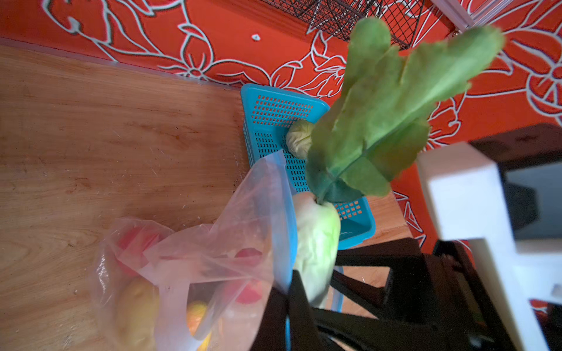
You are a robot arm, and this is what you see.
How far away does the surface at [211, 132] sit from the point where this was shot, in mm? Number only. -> 458
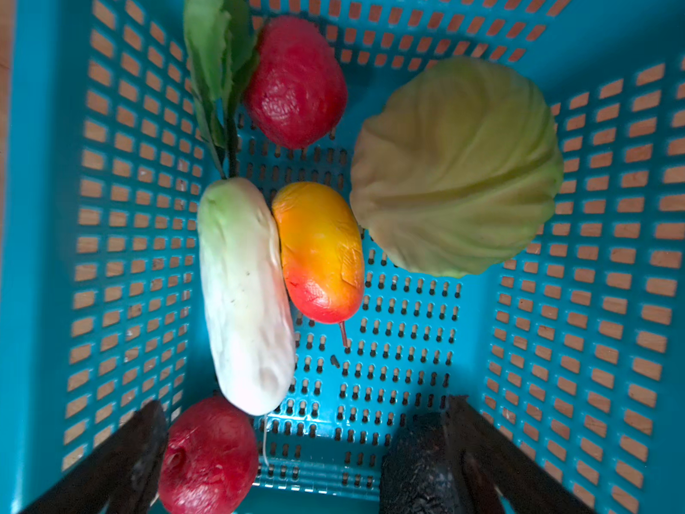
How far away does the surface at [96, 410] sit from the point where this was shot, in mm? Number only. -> 119
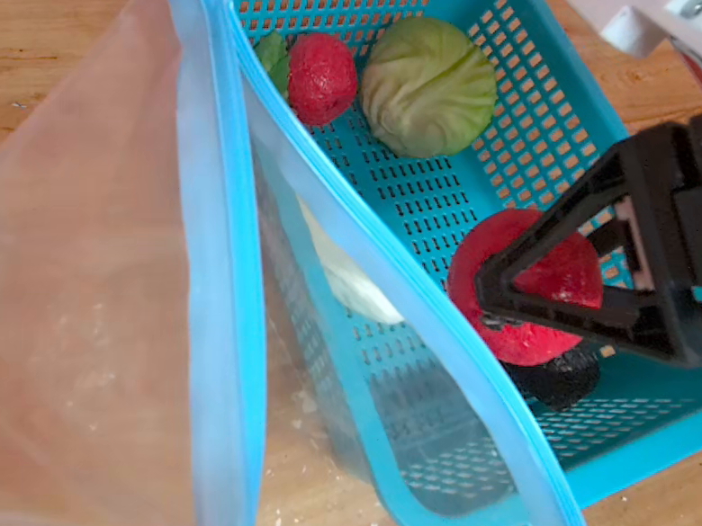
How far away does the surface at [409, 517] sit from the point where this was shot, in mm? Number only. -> 268
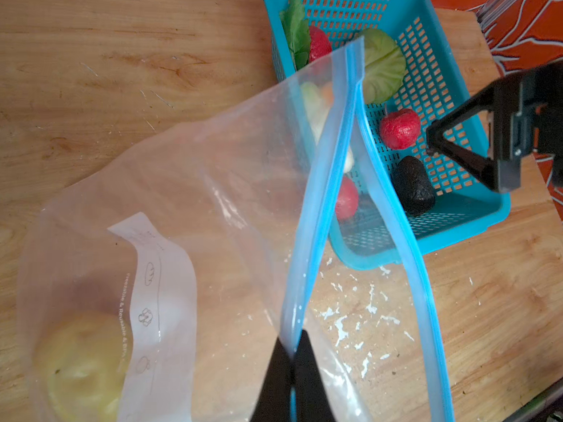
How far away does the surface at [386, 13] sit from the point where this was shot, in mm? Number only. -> 376
